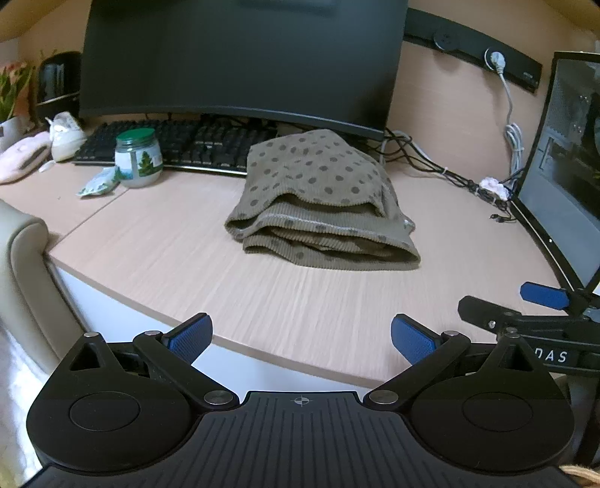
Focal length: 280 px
(1) The dotted garment seen at (319, 202) — depth? Reply in plain English.
Solution: Somewhere near 30.1 cm.
(2) The spot at pixel (308, 283) and the keyboard seen at (187, 144): which of them is farther from the lens? Reply in plain English.
Solution: The keyboard seen at (187, 144) is the farther one.
(3) Can you tell how far the spot at pixel (190, 202) is from the camera? Reply in plain English.
Solution: Depth: 37.2 cm.
(4) Find out if the table seen at (157, 240) is farther than 70 cm from the camera
Answer yes or no.
Solution: no
(5) What's the depth of the spot at pixel (450, 299) in this frame? Reply in plain English.
Solution: I'd estimate 28.2 cm.
(6) Of the spot at pixel (111, 109) and the monitor seen at (240, 56), which lies nearer to the camera? Reply in plain English.
Solution: That's the monitor seen at (240, 56).
(7) Camera distance of the spot at pixel (409, 52)? Reply in plain English.
Solution: Estimated at 48.6 cm.
